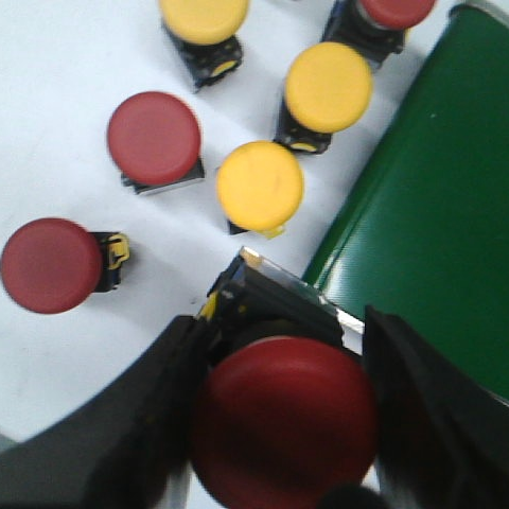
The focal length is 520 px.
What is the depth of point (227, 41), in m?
0.254
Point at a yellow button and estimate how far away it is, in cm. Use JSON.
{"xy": [328, 87], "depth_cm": 22.5}
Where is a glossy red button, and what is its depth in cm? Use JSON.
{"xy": [52, 260], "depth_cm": 20.9}
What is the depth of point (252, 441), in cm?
9.8
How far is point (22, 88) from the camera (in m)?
0.277
